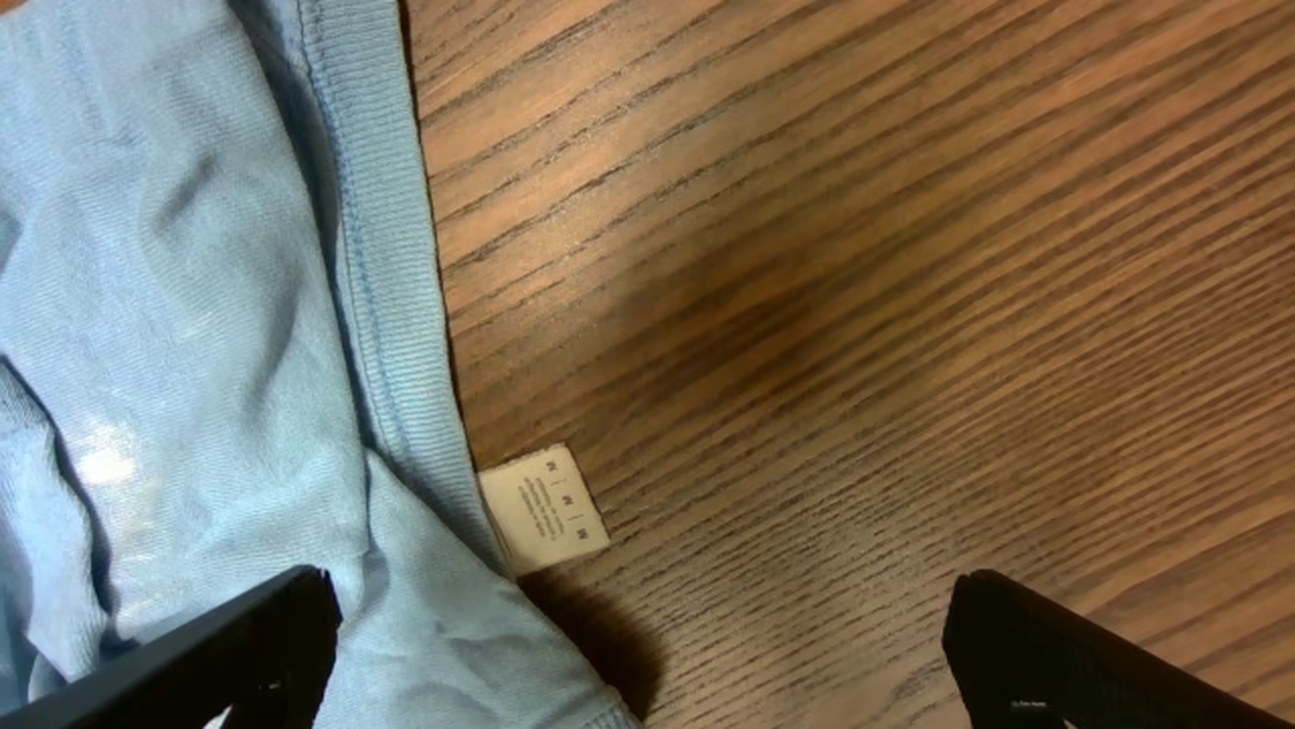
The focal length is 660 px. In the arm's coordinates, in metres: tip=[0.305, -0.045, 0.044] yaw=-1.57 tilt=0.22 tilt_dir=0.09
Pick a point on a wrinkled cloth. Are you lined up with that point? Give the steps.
Wrinkled cloth: pixel (231, 428)
Where the gripper would land: (646, 469)
Offset right in the image ≈ -0.084 m
Offset up in the image ≈ 0.012 m
Image right, in the arm's axes = (cos(yaw), sin(yaw)) = (cos(-1.57), sin(-1.57)) = (0.001, -1.000)
Image up, in the arm's axes = (-sin(yaw), cos(yaw)) = (1.000, 0.001)
Move = offset right × image right + offset up × image up = -0.084 × (0.001, -1.000) + 0.012 × (1.000, 0.001) = (0.012, 0.084) m
Target = tip + move = (0.305, -0.045) + (0.012, 0.084) = (0.317, 0.039) m
Length of the move = √(0.012² + 0.084²) = 0.085 m
Lined up (within 0.02 m)? 0.085 ≥ 0.02, so no
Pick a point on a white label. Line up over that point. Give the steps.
White label: pixel (547, 517)
Where the gripper would land: (646, 469)
Offset right in the image ≈ -0.023 m
Offset up in the image ≈ -0.013 m
Image right, in the arm's axes = (cos(yaw), sin(yaw)) = (cos(-1.57), sin(-1.57)) = (0.001, -1.000)
Image up, in the arm's axes = (-sin(yaw), cos(yaw)) = (1.000, 0.001)
Move = offset right × image right + offset up × image up = -0.023 × (0.001, -1.000) + (-0.013) × (1.000, 0.001) = (-0.013, 0.023) m
Target = tip + move = (0.305, -0.045) + (-0.013, 0.023) = (0.292, -0.022) m
Length of the move = √((-0.013)² + 0.023²) = 0.026 m
Lined up before moving (within 0.02 m)? 0.026 ≥ 0.02, so no
